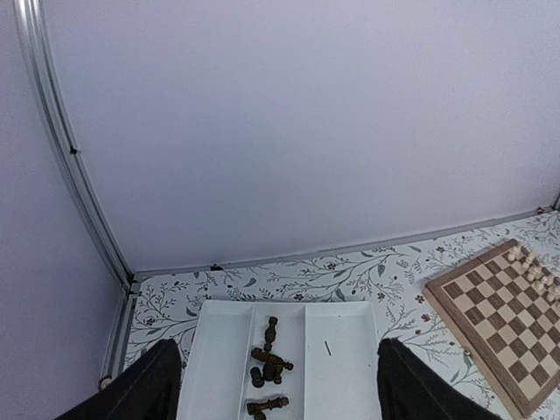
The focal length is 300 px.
Input: Determine if the end effector, advanced 25 cm along its pointing direction, would still be short of the white tray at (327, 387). Return a boolean.
Output: False
Input: Does the robot need to move its hand up or down, as its camera sees things, to point at the white tray? Reply in plain English.
Output: Move down in the image.
Input: Looking at the gripper, is the white tray off to its left or its right? Reply in plain English.
Output: Pretty sure it's right.
